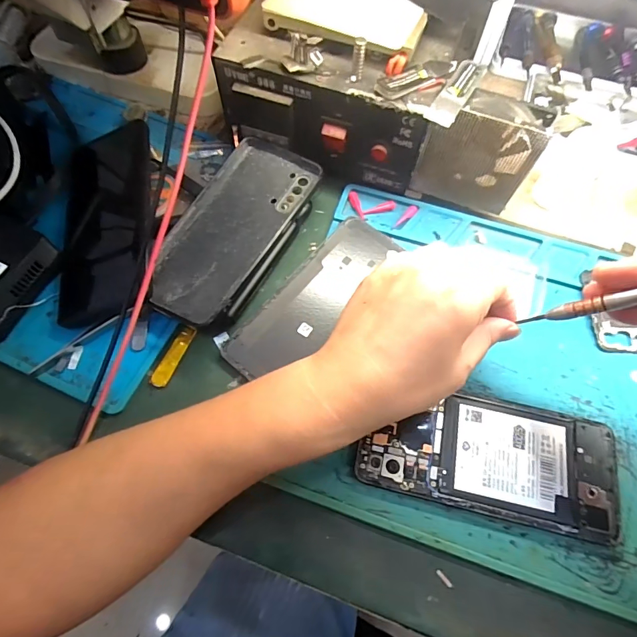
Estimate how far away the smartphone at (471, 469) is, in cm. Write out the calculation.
Edges: (358, 441), (619, 506)
Physical size parallel to the image plane ≈ 17.0 cm
Apparent size = √((619 - 358)² + (506 - 441)²) = 269 px
Focal length ≈ 400 px
Distance = focal length × physical size / apparent size = 400 × 17.0 / 269 = 25.3 cm
